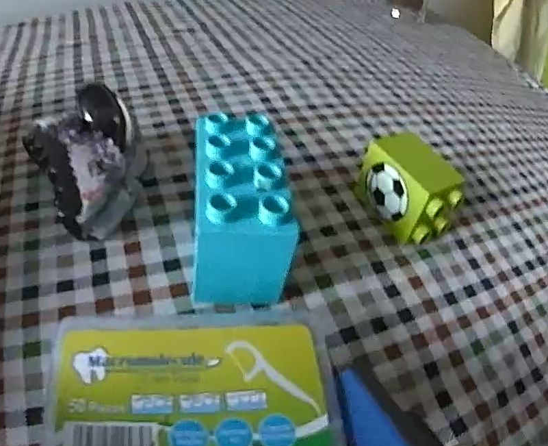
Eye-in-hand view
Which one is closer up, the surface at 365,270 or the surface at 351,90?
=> The surface at 365,270.
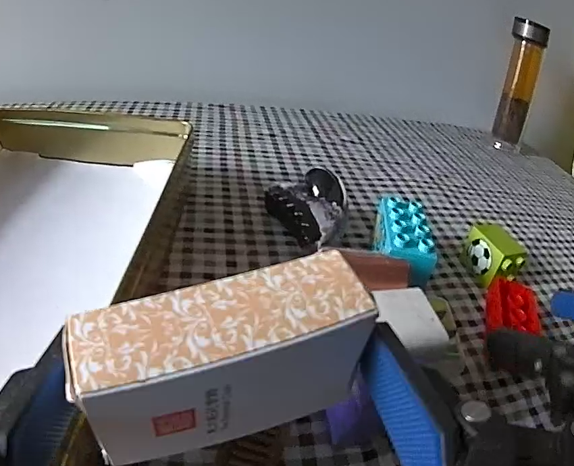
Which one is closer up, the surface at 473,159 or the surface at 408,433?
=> The surface at 408,433.
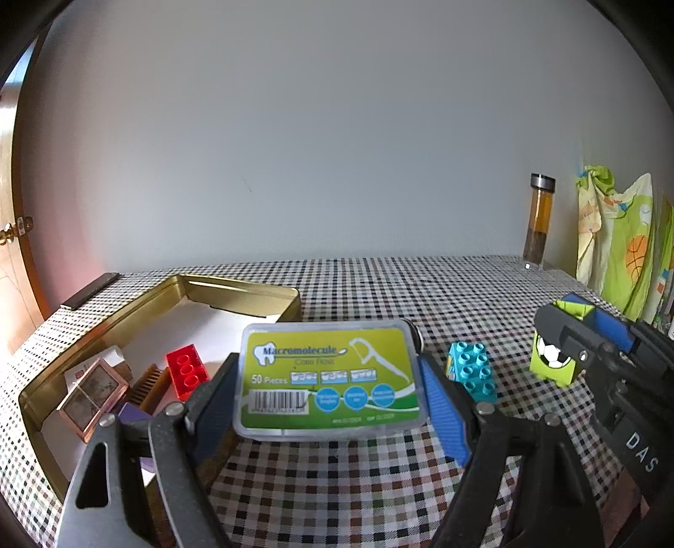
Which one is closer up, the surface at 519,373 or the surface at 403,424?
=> The surface at 403,424.
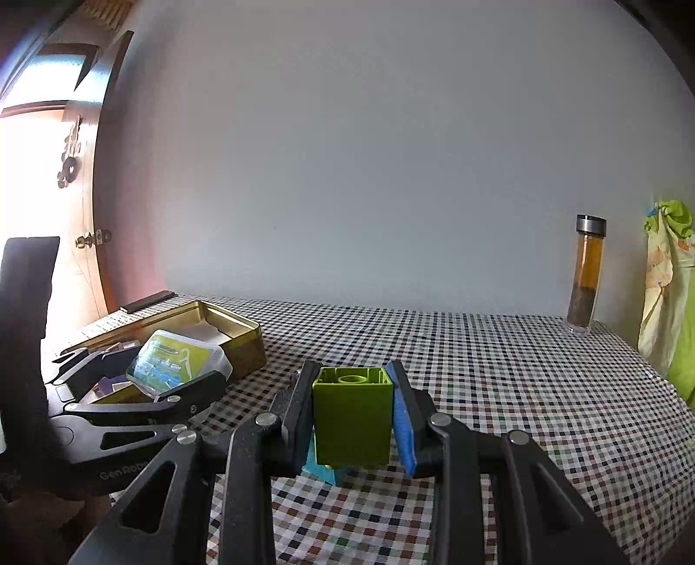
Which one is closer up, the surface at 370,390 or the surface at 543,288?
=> The surface at 370,390.
